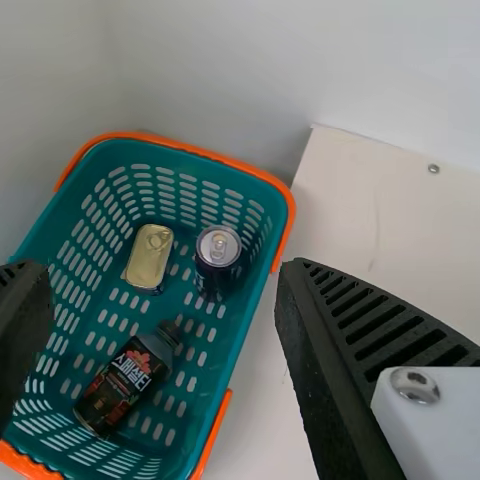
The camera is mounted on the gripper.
Edge to edge, how wide is the flat gold-topped tin? 0.056 m
From end to end, how long is the flat gold-topped tin? 0.102 m
Any idea how wide the coffee bottle is? 0.060 m
What's the real length of the coffee bottle, longest dimension? 0.151 m
Which is nearer to us in this shot, the flat gold-topped tin or the coffee bottle? the coffee bottle
What depth does the camera see the drink can at? 0.470 m
